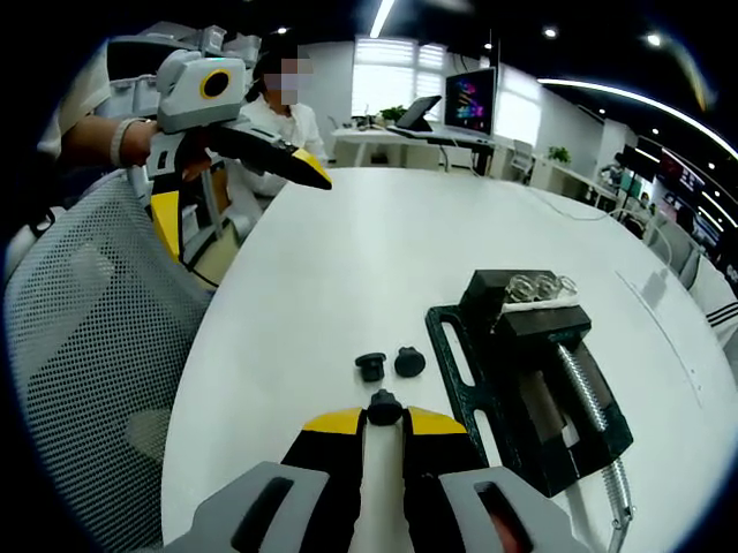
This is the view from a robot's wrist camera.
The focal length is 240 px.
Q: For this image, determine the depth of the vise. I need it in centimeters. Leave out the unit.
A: 11.3
